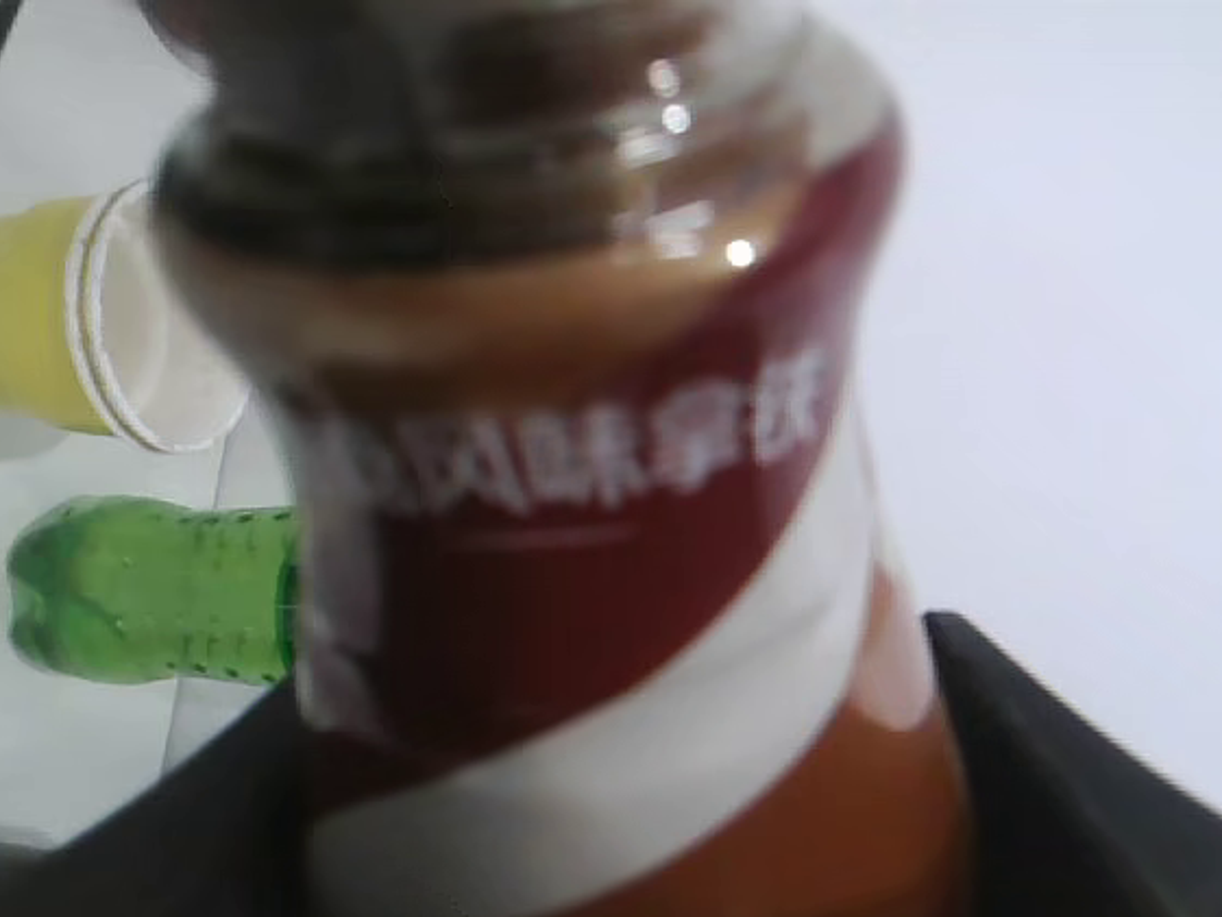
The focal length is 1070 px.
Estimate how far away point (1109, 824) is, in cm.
7.7
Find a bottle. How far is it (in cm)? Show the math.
Position in the image: (136, 589)
Edge pixels: (152, 502), (152, 680)
Size in the image = 680 - 502 = 178 px
True size ~ 5.9 cm
Depth = focal length * true size / size in the image = 1070 * 5.9 / 178 = 35.5 cm
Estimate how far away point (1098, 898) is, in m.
0.072
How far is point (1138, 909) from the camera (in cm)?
6.7
